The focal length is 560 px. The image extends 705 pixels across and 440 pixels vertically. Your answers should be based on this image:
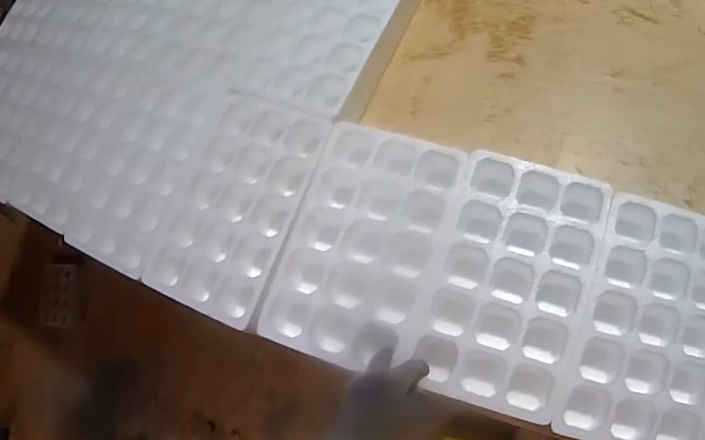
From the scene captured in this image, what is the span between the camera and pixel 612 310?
0.63 m

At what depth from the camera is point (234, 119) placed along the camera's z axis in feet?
2.56

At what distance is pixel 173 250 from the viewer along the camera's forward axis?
0.74 meters

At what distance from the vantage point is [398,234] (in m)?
0.67

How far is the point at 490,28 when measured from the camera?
2.619ft

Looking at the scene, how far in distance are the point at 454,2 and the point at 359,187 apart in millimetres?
362

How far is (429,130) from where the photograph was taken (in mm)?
767

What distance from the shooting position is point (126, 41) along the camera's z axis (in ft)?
2.94

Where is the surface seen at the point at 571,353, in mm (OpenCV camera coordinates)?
(242, 150, 573)

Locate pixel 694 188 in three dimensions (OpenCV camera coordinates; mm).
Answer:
(462, -43, 651)

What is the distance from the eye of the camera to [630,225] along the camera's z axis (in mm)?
621

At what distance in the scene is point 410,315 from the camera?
2.050 ft

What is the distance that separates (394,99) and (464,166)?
0.18 metres

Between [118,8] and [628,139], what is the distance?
918mm

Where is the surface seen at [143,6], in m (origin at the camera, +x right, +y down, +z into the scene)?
(-0.394, -0.390, 0.928)
